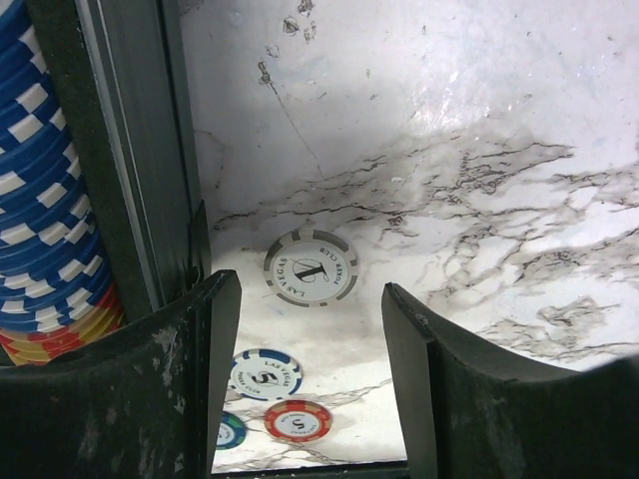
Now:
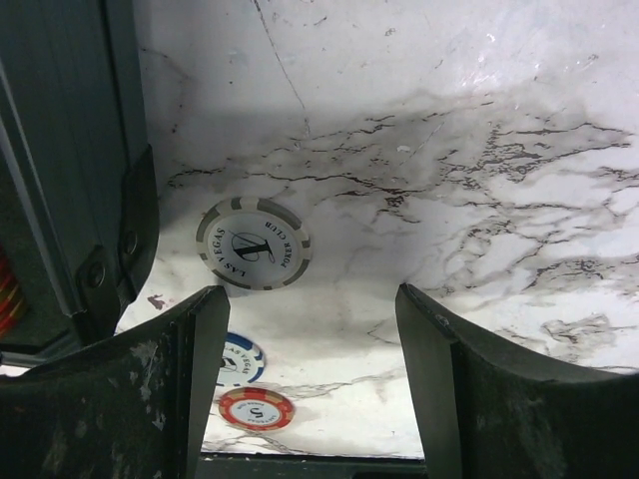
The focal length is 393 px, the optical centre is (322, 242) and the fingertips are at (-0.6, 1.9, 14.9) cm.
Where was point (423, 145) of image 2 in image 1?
[411, 175]
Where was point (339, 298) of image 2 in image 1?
[360, 308]
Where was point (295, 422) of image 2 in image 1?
[333, 430]
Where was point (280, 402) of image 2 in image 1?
[318, 411]
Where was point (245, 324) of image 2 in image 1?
[282, 340]
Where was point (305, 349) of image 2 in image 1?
[335, 358]
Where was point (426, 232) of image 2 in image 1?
[425, 242]
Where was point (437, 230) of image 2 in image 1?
[433, 240]
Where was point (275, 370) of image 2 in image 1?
[311, 381]
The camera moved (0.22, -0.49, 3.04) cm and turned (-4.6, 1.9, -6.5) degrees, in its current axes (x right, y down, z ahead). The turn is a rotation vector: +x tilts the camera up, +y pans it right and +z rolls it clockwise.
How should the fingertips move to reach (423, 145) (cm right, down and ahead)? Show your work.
Same point in image 1: (411, 175)
Lens distortion: small
Without the rotation = (411, 175) rotated by (4.6, -1.9, 6.5) degrees = (408, 153)
Shift in x = 408 - 423 = -15 px
Pixels from centre = 408 - 322 = 86 px
Depth = (focal length · move right - pixels from centre · move ahead) / shift = (393 · 0.22 - 86 · 3.04) / (-15) = (86.46 - 261.44) / (-15) = -174.98 / (-15) = 11.7 cm
Right of the camera = (x - centre x) · depth / focal length = (423 - 322) · 11.7 / 393 = 3.0 cm
Down from the camera = (y - centre y) · depth / focal length = (145 - 242) · 11.7 / 393 = -2.9 cm
From the fingertips = (right, down, depth) - fingertips = (3.0, -2.9, 11.7) - (-0.6, 1.9, 14.9) = (3.6, -4.8, -3.2) cm
Is that point where the fingertips would close? no
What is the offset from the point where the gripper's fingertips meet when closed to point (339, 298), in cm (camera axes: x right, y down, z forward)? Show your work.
Same point in image 1: (360, 308)
Lens distortion: small
Without the rotation = (360, 308) rotated by (4.6, -1.9, 6.5) degrees = (341, 279)
Shift in y = 279 - 298 = -19 px
Pixels from centre = 279 - 242 = 37 px
Depth = (focal length · move down - pixels from centre · move ahead) / shift = (393 · (-0.49) - 37 · 3.04) / (-19) = (-192.57 - 112.48) / (-19) = -305.05 / (-19) = 16.1 cm
Right of the camera = (x - centre x) · depth / focal length = (339 - 322) · 16.1 / 393 = 0.7 cm
Down from the camera = (y - centre y) · depth / focal length = (298 - 242) · 16.1 / 393 = 2.3 cm
From the fingertips = (right, down, depth) - fingertips = (0.7, 2.3, 16.1) - (-0.6, 1.9, 14.9) = (1.3, 0.4, 1.2) cm
Is that point where the fingertips would close? maybe
